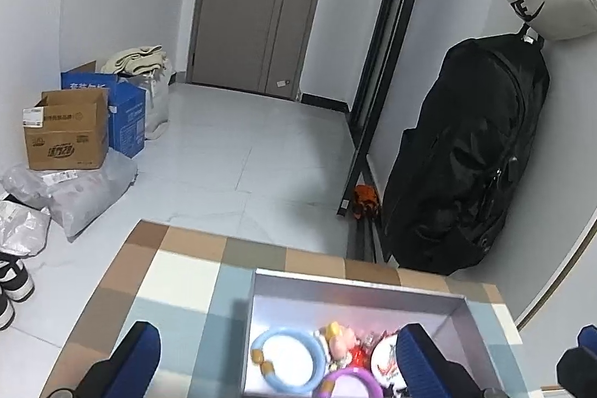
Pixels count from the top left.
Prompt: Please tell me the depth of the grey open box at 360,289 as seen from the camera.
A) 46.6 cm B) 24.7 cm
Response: B)

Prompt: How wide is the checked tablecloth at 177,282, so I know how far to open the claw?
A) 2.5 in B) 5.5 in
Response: A)

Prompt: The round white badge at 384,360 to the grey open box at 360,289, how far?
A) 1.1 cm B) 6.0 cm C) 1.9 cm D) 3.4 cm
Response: B)

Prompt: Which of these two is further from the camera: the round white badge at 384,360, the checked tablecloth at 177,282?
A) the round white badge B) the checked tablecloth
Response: B)

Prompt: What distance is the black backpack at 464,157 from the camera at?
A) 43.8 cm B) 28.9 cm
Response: A)

